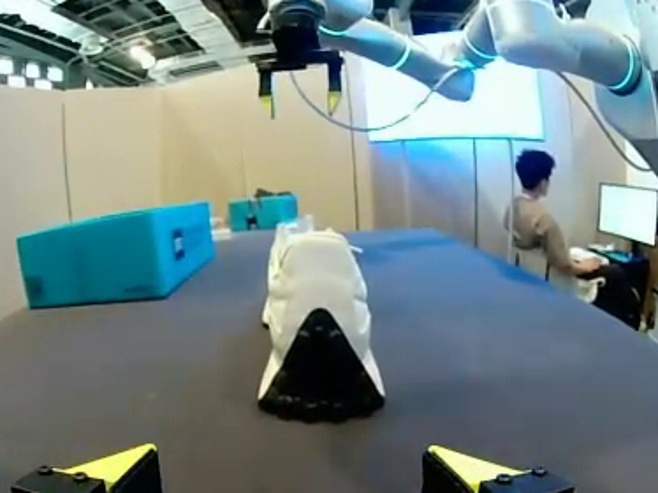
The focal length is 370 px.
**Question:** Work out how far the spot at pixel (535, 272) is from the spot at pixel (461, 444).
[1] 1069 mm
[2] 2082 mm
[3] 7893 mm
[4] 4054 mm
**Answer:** 2

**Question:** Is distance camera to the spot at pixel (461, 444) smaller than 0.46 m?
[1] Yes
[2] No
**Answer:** 1

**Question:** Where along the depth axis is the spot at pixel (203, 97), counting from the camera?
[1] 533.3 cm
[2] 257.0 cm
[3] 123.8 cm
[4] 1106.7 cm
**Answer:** 2

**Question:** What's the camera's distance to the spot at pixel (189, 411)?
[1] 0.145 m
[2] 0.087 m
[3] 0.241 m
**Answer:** 3

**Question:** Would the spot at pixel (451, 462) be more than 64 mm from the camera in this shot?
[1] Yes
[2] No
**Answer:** 1

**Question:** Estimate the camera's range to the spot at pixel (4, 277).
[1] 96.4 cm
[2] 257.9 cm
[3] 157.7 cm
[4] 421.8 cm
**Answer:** 3

